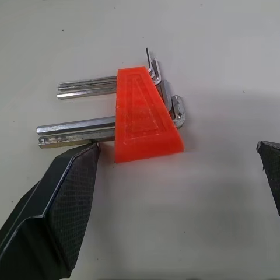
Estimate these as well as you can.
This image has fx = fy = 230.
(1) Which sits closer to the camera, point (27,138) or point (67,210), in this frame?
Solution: Point (67,210)
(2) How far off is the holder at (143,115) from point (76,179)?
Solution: 3.9 centimeters
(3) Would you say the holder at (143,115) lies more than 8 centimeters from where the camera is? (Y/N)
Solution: Y
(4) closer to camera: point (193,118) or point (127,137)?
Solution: Point (127,137)
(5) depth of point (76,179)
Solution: 7.5 centimeters
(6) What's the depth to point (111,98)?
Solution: 11.8 centimeters
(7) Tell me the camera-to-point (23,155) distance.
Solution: 10.5 centimeters
